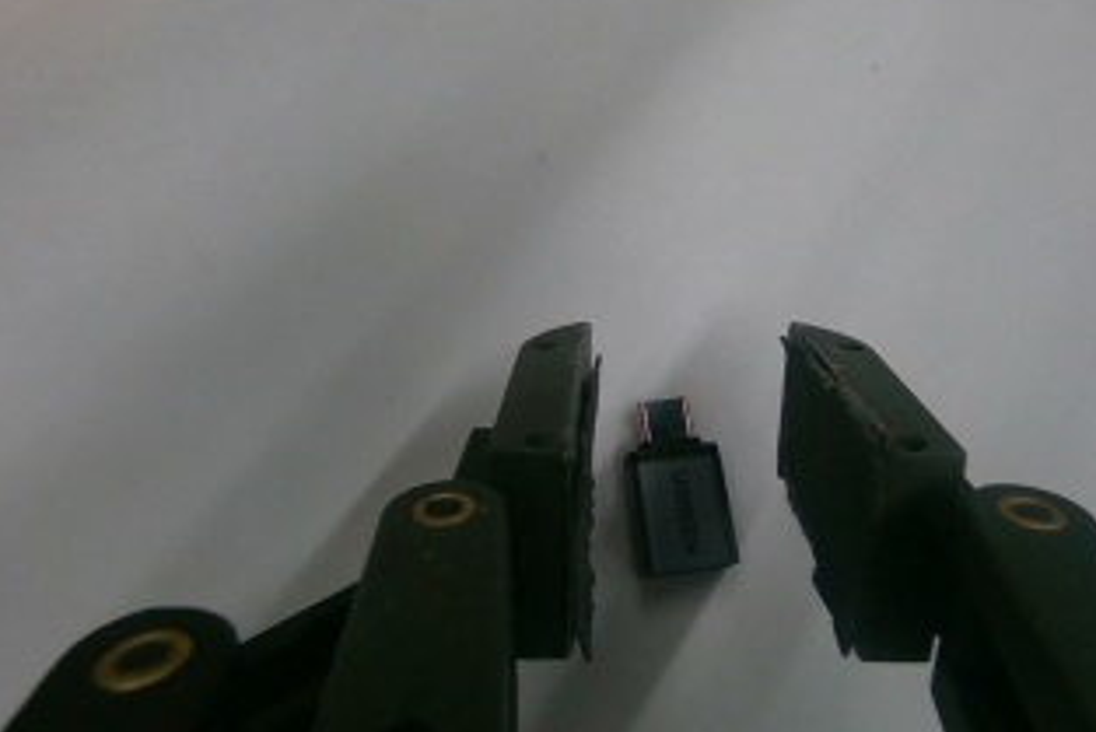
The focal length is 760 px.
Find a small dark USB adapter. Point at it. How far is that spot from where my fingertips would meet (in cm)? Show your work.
Where the fingertips would meet: at (688, 390), depth ≈ 11.4 cm
Small dark USB adapter: at (670, 471), depth ≈ 11.6 cm
Ahead = object depth - fingertip depth = 11.6 - 11.4 = 0.2 cm
Right of the fingertips ≈ -0.2 cm
Down from the fingertips ≈ 1.2 cm
Total distance = √(ahead² + right² + down²) = √(0.2² + (-0.2)² + 1.2²) = 1.2 cm
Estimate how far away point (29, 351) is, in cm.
11.8
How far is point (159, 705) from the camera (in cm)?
5.1
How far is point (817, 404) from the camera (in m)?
0.09
